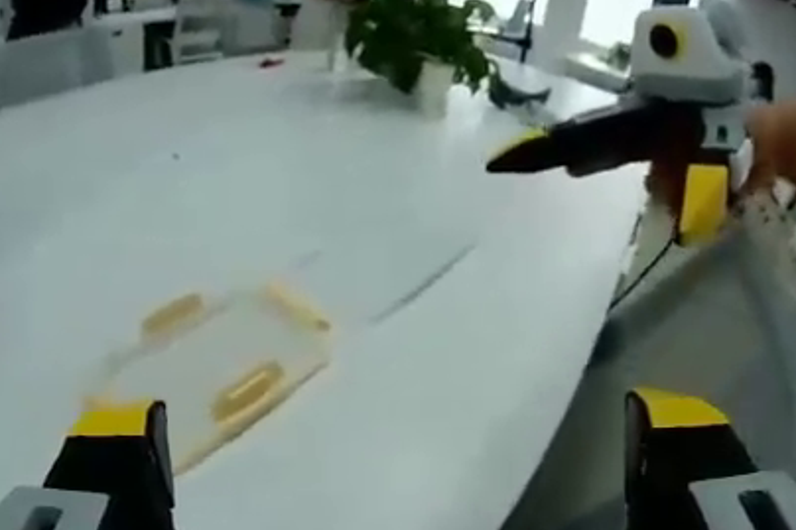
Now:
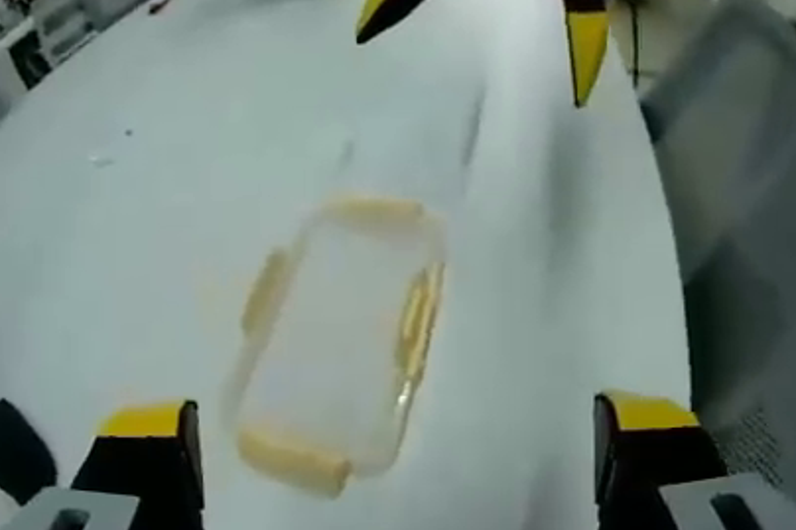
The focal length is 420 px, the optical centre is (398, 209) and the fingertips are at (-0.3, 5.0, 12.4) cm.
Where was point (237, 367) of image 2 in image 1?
[124, 351]
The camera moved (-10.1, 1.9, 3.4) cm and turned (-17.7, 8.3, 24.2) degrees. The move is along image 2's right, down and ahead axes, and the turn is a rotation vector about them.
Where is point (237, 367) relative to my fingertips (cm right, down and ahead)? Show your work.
Match in image 1: (124, 351)
Lens distortion: too large to triangulate
Depth ≈ 23.9 cm
Right of the camera ≈ -10.3 cm
Down from the camera ≈ 10.0 cm
Offset = (right, down, depth) − fingertips = (-10.3, 10.0, 23.9) − (-0.3, 5.0, 12.4) = (-10.0, 5.0, 11.5) cm
Between the fingers? no
